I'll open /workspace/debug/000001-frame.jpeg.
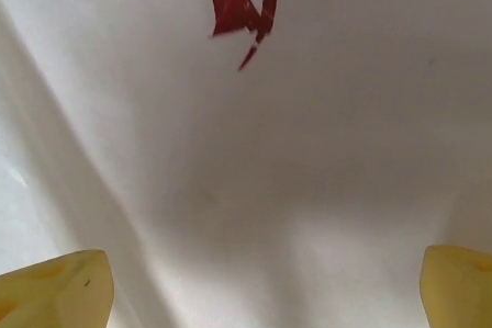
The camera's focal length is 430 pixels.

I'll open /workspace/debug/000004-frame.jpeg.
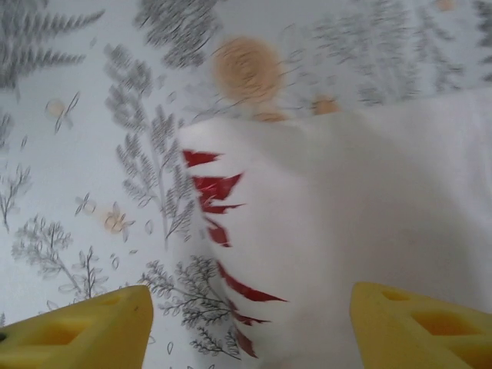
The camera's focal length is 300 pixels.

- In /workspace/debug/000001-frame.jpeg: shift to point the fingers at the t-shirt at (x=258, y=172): Left: 0.2 cm and up: 0.4 cm
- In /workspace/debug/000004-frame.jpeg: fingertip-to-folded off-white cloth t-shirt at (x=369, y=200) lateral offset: Right: 6.9 cm
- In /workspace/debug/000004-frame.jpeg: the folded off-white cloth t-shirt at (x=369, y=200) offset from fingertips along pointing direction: 8.2 cm
